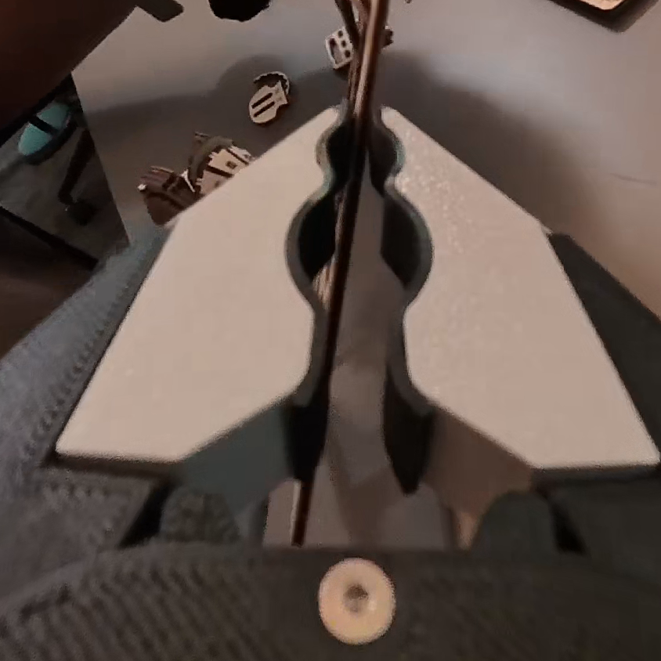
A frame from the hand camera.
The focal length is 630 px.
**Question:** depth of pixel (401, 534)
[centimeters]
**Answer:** 20.4 cm

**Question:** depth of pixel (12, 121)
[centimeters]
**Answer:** 39.1 cm

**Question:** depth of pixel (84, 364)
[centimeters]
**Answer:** 7.9 cm

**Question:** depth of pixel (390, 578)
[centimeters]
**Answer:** 5.9 cm

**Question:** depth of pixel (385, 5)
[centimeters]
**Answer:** 11.9 cm

